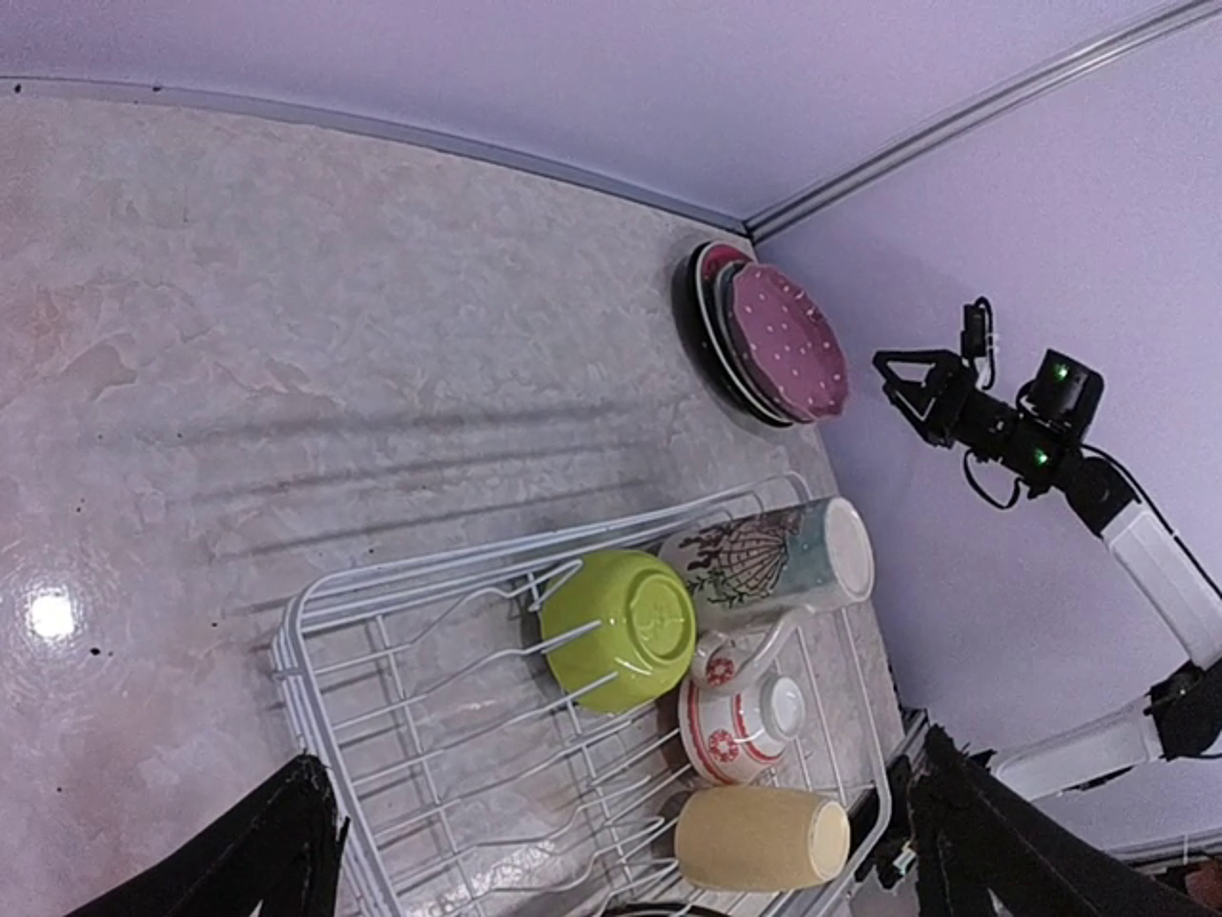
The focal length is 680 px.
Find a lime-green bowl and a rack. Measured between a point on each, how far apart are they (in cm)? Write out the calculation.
Lime-green bowl: pixel (642, 640), depth ~ 39.5 cm
Rack: pixel (493, 801), depth ~ 36.6 cm
Difference in the image plane ~ 13.2 cm
Depth difference = 39.5 - 36.6 = 2.9 cm
Distance = sqrt(difference in the image plane**2 + depth difference**2) = sqrt(13.2**2 + 2.9**2) = 13.5 cm
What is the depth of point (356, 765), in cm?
31.7
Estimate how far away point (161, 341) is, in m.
0.307
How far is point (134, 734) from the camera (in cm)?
24.1
